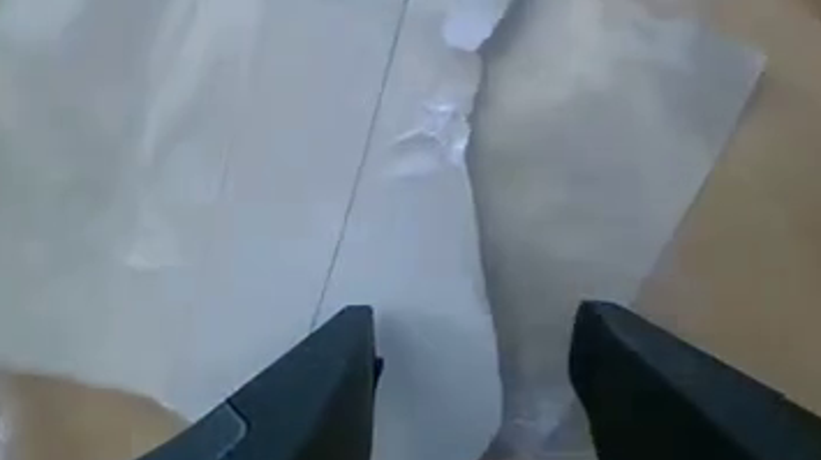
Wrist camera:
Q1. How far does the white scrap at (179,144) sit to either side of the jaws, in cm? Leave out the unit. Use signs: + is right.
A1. -5.5

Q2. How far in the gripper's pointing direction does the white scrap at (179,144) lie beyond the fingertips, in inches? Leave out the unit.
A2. 1.5

